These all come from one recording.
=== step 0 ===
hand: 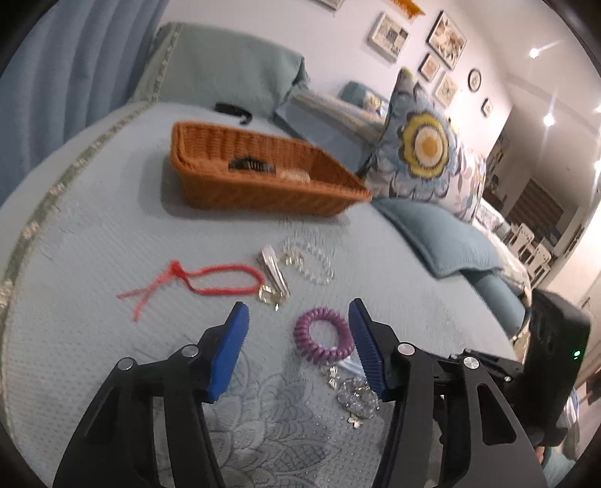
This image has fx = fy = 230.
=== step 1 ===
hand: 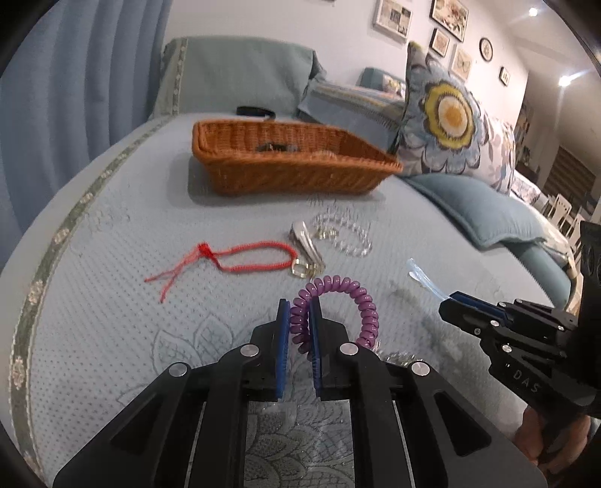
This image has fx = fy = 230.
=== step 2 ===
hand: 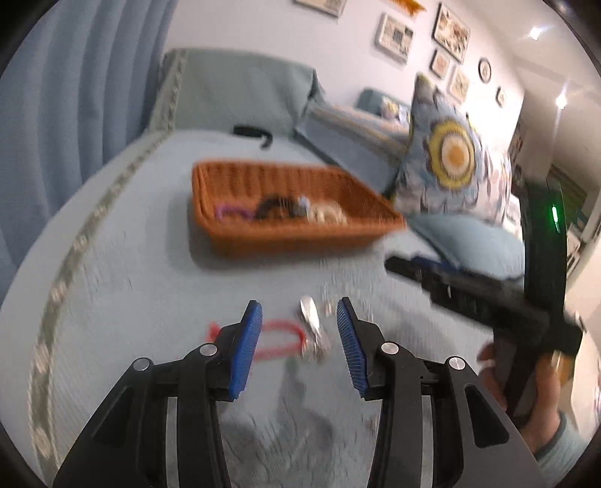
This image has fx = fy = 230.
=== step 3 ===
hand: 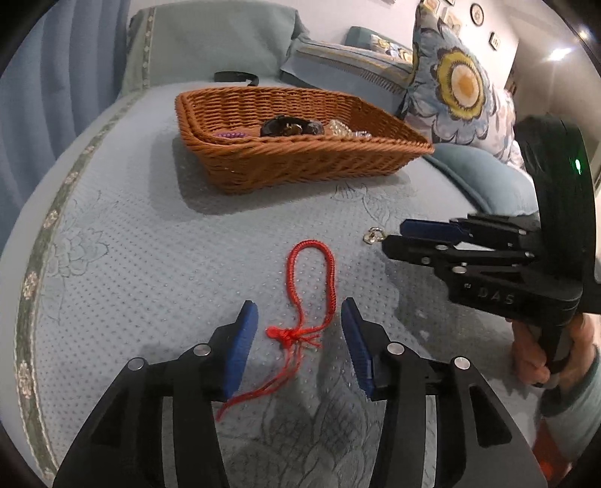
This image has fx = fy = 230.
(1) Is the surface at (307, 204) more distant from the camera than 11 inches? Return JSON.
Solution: {"answer": false}
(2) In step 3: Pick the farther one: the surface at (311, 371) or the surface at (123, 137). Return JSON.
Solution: {"answer": "surface at (123, 137)"}
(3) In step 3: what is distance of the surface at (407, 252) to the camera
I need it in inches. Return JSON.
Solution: {"answer_in": 6}
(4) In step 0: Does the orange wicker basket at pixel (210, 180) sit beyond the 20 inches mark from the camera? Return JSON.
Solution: {"answer": false}
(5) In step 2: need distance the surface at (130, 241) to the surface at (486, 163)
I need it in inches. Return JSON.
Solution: {"answer_in": 33}
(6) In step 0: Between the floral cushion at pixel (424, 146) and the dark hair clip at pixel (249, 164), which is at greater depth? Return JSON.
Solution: {"answer": "floral cushion"}
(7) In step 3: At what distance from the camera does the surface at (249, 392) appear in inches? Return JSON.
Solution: {"answer_in": 4}
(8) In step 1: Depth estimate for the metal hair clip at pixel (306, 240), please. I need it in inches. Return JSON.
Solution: {"answer_in": 8}
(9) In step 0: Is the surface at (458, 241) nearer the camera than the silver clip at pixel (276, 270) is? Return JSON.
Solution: {"answer": false}
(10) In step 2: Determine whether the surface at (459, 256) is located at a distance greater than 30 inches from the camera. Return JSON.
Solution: {"answer": false}
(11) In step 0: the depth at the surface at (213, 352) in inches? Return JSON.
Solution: {"answer_in": 3}
